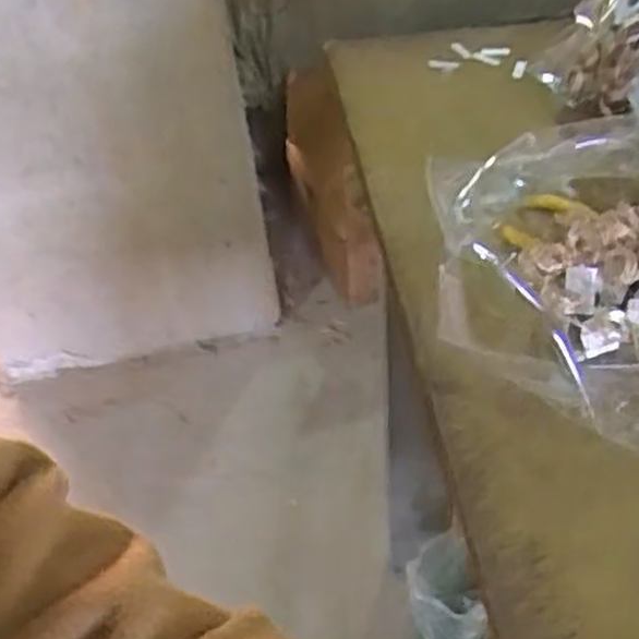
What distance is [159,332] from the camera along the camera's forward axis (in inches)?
53.85

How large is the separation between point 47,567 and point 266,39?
3.660 ft

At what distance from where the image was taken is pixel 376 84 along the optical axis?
678mm

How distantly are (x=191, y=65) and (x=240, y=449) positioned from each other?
1.792ft

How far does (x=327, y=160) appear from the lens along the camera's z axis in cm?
144.7

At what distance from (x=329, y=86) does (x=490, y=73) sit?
2.291 ft

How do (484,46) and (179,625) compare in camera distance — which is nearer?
(179,625)

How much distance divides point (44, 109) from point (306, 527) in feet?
2.06

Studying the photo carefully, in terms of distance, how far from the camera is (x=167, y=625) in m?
0.27

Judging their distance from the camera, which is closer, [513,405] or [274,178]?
[513,405]

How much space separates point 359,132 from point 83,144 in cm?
58.2

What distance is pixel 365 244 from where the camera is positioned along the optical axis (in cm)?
136.5

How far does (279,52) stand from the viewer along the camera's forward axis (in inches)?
51.47

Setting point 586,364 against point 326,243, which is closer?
point 586,364

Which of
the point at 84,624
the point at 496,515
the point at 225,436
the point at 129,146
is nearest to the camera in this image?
the point at 84,624

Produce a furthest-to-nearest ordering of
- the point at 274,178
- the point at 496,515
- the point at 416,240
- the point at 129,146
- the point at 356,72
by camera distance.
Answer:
the point at 274,178
the point at 129,146
the point at 356,72
the point at 416,240
the point at 496,515

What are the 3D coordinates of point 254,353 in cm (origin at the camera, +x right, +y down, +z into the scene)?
(-10.3, 5.9, 141.8)

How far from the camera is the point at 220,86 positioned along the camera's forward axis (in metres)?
1.10

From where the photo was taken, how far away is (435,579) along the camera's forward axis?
940mm

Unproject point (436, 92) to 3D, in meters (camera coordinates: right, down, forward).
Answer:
(0.091, -0.171, 0.675)

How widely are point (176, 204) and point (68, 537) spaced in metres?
0.92

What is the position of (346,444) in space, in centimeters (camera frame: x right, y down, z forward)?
(4.0, 18.7, 126.5)

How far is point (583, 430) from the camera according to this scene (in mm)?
427
